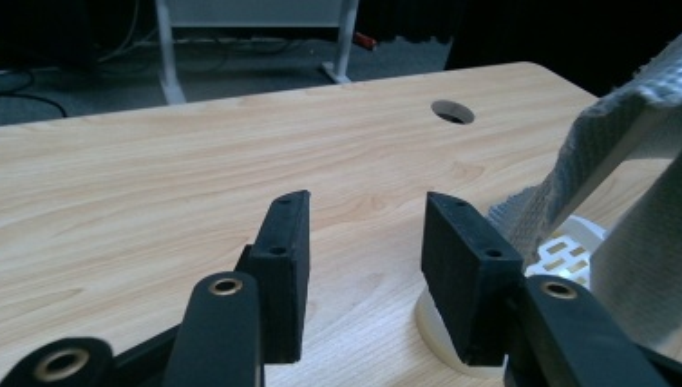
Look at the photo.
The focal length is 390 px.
Let me know how far beyond the surface at (53, 118) the surface at (107, 22) sits along the viewing direction. Answer: 0.24 m
Let me know how far beyond the surface at (181, 377) the surface at (471, 223) sits along the viewing direction. Answer: 0.04 m
Let me know how far beyond the surface at (51, 55) the surface at (449, 13) sits along the viewing direction. Answer: 1.05 m
